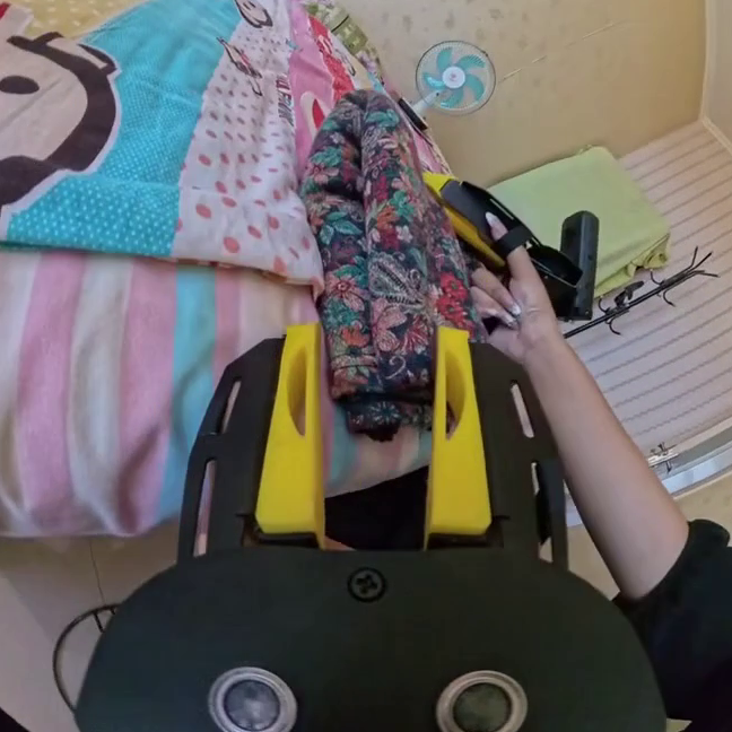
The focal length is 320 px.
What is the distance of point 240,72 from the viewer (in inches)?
9.00

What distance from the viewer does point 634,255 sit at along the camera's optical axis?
1.602m

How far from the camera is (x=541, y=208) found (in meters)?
1.868

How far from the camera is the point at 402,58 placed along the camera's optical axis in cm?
110.0

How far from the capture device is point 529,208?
75.35 inches

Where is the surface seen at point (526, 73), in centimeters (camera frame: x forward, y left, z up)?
(120.1, -92.3, 168.2)

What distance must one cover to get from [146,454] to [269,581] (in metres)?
0.072

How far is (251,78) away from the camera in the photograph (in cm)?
24.6

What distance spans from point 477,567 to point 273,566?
0.123 ft

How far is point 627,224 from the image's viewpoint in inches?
62.12

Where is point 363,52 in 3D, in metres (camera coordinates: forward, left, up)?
(0.900, 0.033, 1.262)

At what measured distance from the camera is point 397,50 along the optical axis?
1061 millimetres

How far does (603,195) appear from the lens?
1.648 m

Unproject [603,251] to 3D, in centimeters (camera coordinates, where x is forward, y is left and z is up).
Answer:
(165.3, -157.1, 73.2)
